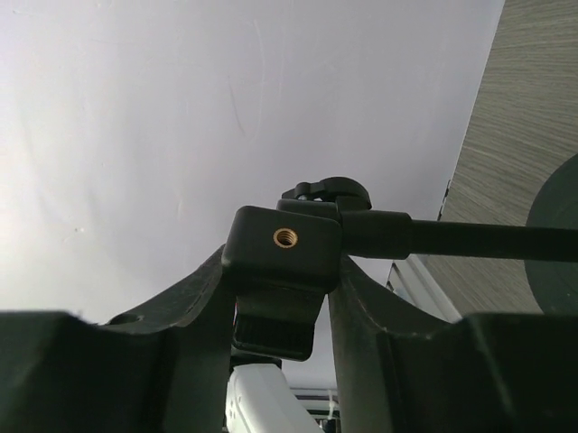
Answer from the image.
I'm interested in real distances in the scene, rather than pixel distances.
how far is it the point at x=54, y=288 to the point at x=163, y=100

27.9 cm

In this picture, how far from the camera is the point at x=194, y=317?

7.6 cm

How far apart, point to point, are the point at x=194, y=317 and the point at x=215, y=216?

32.5 cm

Say the depth of the point at x=163, y=100.

34.1 cm

I want to know how far the point at x=54, y=288 is from the camera.

43.3 cm

How far does the point at x=235, y=308 lie from the point of view of this shot?

12.4 cm

For this image, determine the depth of the point at x=112, y=299.

44.3 cm

How far is the point at x=190, y=299 to the point at x=235, y=308?

3.7 cm

